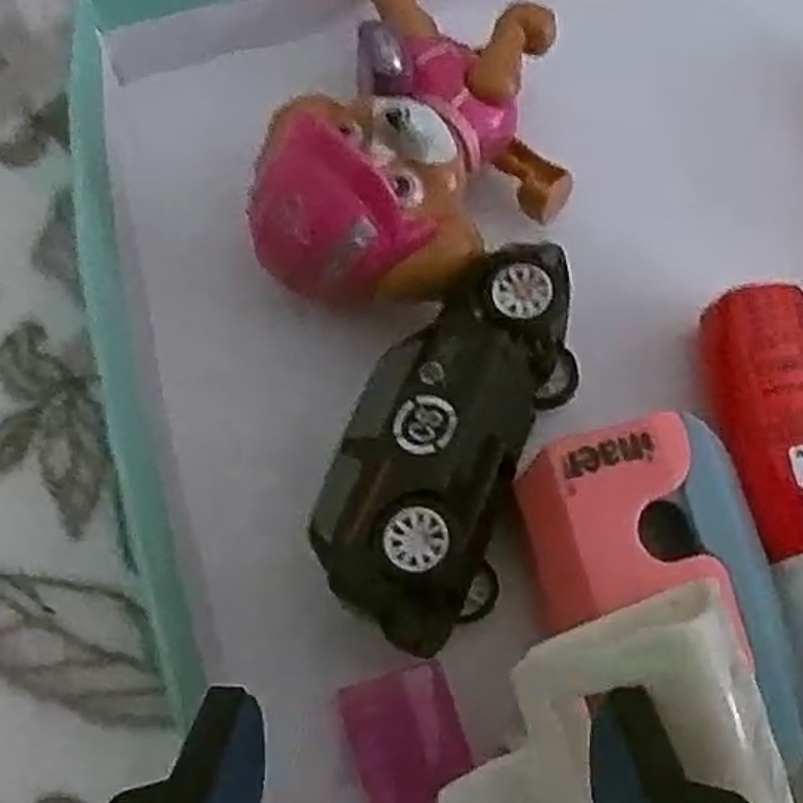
I'd like to know the width of the black toy car. (Unit: inches) Return JSON.
Answer:
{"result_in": 1.1}
